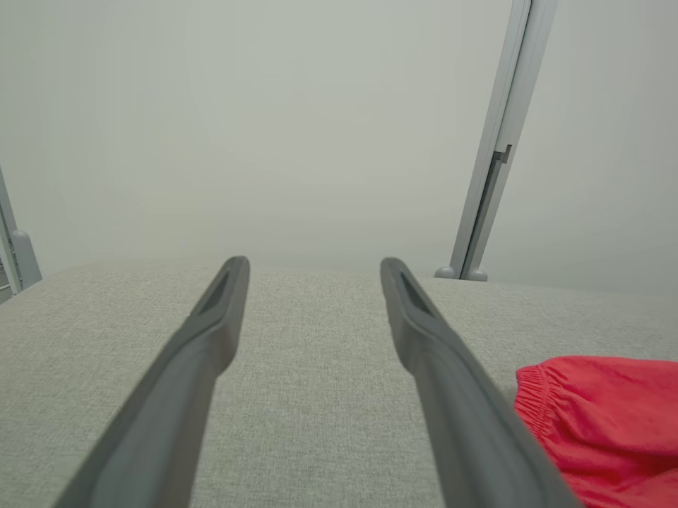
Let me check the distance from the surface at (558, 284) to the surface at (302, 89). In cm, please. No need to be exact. 67
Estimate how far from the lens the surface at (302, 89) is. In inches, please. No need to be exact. 24
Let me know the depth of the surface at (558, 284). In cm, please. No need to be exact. 76
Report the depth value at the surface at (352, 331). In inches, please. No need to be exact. 13
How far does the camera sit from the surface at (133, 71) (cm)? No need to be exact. 59
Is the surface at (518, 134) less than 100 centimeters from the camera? Yes
